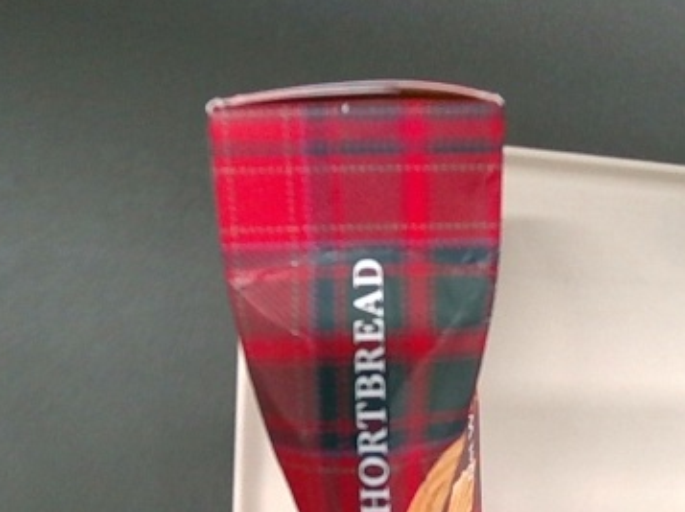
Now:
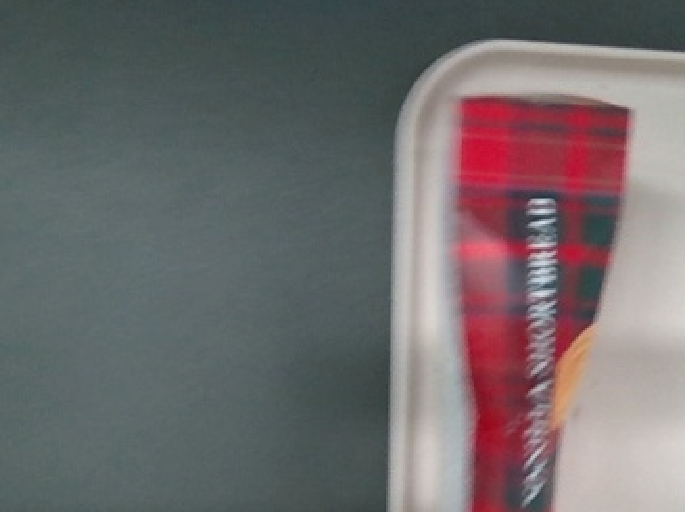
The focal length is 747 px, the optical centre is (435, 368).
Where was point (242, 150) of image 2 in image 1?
[100, 214]
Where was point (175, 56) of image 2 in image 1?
[36, 125]
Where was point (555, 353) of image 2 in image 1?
moved
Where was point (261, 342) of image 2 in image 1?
[114, 394]
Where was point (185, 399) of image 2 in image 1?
[35, 449]
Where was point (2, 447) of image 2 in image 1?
out of view
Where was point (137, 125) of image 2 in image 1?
out of view
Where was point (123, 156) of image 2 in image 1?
out of view
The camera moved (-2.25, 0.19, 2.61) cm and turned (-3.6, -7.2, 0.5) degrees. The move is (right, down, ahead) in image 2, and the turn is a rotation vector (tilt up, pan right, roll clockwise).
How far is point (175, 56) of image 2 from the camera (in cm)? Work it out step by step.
Same point in image 1: (36, 125)
Lens distortion: small
Without the rotation = (36, 125) rotated by (3.6, 7.2, -0.5) degrees = (140, 90)
Shift in x = 140 - 175 = -35 px
Pixels from centre = 140 - 435 = -295 px
Depth = (focal length · move right - pixels from centre · move ahead) / shift = (747 · (-2.25) - (-295) · 2.61) / (-35) = (-1680.75 - (-769.95)) / (-35) = -910.8 / (-35) = 26.0 cm
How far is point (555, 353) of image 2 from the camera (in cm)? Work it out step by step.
Same point in image 1: it moved, so can't triangulate
Depth ≈ 14.7 cm
